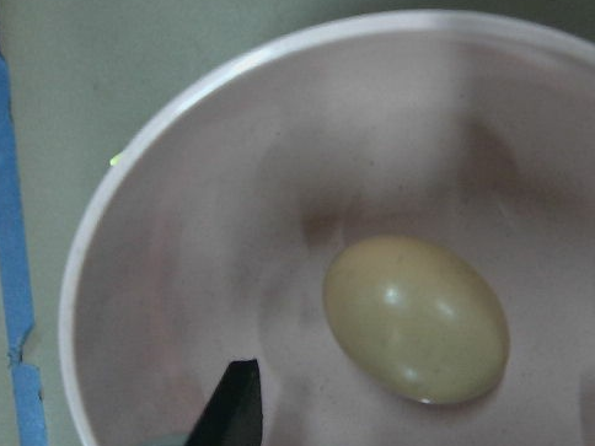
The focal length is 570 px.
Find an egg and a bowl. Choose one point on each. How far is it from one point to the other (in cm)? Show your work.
Egg: at (416, 316), depth ≈ 15.3 cm
Bowl: at (499, 140), depth ≈ 16.4 cm
Offset across the image ≈ 5.4 cm
Depth offset = 16.4 - 15.3 = 1.1 cm
Straight-line distance = √(offset across the image² + depth offset²) = √(5.4² + 1.1²) = 5.5 cm
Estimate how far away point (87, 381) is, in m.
0.123
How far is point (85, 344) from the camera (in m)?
0.121
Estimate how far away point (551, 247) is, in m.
0.173
